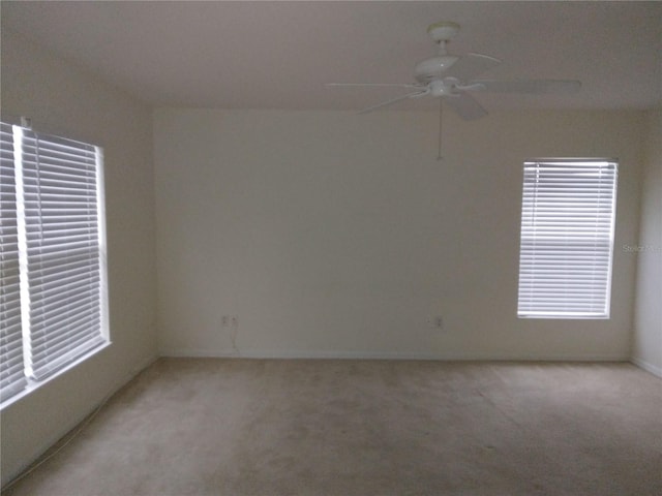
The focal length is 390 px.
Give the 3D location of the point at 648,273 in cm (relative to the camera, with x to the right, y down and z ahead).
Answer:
(303, 24, 377)

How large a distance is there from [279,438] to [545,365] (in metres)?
2.75

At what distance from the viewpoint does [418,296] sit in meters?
3.95

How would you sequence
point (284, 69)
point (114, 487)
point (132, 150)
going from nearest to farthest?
point (114, 487) → point (284, 69) → point (132, 150)

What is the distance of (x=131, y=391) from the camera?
321cm

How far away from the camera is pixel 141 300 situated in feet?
11.9

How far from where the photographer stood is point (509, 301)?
3947mm

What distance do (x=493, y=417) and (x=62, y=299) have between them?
3.08 m

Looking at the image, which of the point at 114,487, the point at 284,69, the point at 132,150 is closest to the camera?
the point at 114,487

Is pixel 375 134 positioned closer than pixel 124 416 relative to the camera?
No

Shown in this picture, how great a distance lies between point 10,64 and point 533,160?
4068mm

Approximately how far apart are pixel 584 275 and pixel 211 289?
3743 millimetres

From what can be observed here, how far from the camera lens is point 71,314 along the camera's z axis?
268 cm

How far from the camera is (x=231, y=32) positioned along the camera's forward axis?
2100mm

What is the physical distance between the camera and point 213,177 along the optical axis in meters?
3.86

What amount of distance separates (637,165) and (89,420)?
17.0 ft

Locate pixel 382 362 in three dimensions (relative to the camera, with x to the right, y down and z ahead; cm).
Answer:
(51, 113, 391)

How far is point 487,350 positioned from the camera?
13.1ft

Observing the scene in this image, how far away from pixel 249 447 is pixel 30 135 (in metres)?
2.25

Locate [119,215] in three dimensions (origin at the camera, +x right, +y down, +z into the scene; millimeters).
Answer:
(-1724, -265, 3217)

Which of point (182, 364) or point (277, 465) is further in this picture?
point (182, 364)

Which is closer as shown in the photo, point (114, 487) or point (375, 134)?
point (114, 487)

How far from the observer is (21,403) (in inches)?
85.8
